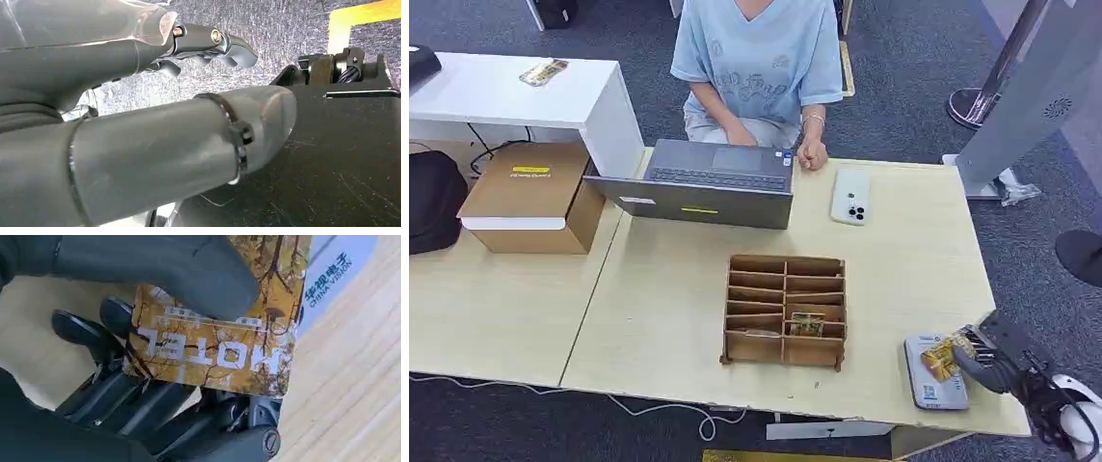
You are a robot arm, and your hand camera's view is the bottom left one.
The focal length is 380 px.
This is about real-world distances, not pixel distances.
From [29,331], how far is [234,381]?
0.332ft

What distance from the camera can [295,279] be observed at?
119 mm

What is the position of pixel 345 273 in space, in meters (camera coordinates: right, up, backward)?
(0.064, 0.033, -0.162)

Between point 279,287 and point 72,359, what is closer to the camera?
point 279,287

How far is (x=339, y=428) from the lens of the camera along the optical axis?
0.19m

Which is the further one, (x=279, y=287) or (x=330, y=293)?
(x=330, y=293)

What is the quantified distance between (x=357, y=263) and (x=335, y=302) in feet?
0.08

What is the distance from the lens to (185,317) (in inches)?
4.94

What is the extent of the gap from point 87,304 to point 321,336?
11.0 centimetres

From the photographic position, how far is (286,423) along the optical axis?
0.19 m

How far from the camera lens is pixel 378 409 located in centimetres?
19.3

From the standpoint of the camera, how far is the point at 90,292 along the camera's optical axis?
0.575 ft

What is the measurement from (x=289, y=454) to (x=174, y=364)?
0.10m

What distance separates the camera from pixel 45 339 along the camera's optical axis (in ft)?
0.57

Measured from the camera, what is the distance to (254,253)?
4.82 inches

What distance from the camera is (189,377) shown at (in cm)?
12.4

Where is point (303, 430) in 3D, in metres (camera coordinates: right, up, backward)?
(0.054, -0.043, -0.192)

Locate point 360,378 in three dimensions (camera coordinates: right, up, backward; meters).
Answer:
(0.083, -0.016, -0.189)

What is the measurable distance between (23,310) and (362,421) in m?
0.17

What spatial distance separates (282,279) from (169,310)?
0.125ft
